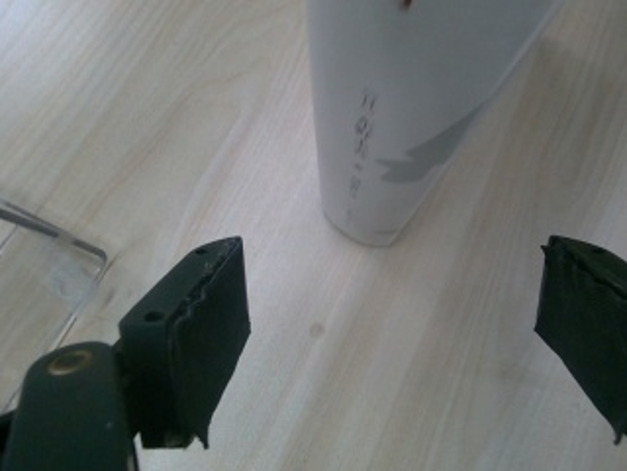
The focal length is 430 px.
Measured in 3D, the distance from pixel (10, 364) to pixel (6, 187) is 0.08m.
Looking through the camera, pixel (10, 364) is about 0.19m away.
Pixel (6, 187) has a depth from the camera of 0.21m.
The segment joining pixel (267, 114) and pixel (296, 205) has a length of 0.05m.
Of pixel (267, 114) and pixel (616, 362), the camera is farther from pixel (267, 114).
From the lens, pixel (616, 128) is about 0.20m away.
